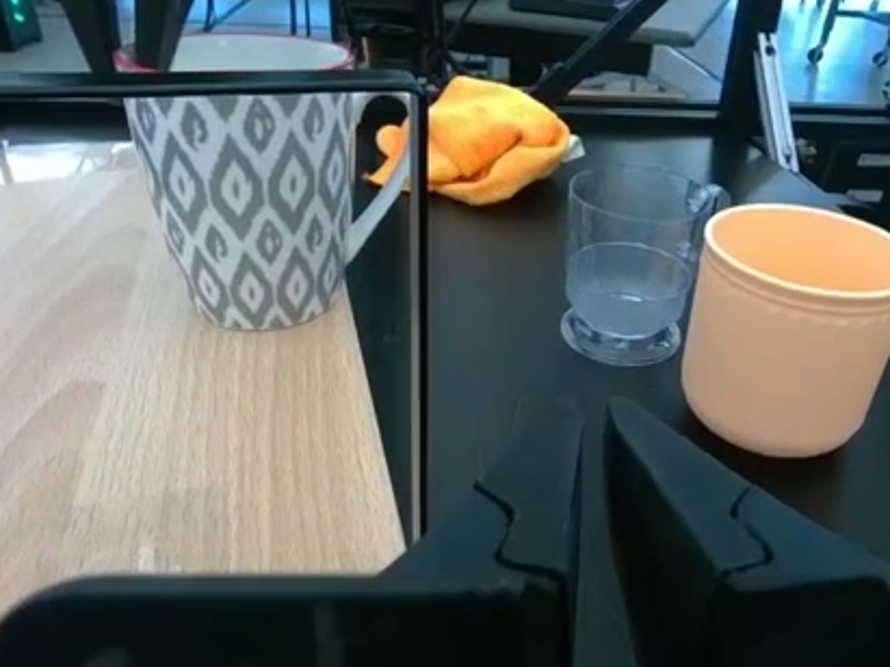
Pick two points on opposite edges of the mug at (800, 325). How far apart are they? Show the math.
Real span: about 11.2 cm
Edge pixels: (777, 455), (821, 210)
Span in pixels = sqrt((821 - 777)^2 + (455 - 210)^2) = 249 px
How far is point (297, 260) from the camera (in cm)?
27.3
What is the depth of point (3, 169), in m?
0.430
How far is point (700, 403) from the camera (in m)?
0.317
